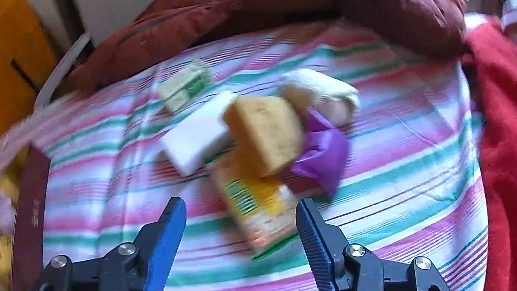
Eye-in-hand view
### If a cloth were dragged sideways across the view toward the left, which would be the final one it met, the white block at (198, 136) or the rolled pale sock at (324, 95)?
the white block

### To centre the striped cloth at (398, 197) in a zoomed-in view, which direction should the image itself be dragged, right or left?
left

### Relative to the striped cloth at (398, 197), is steering to the right a move away from or toward it?
toward

### Which direction should the purple wrapper be nudged, right or left, to bring it sideways toward the white block at (198, 136) in the picture?
left

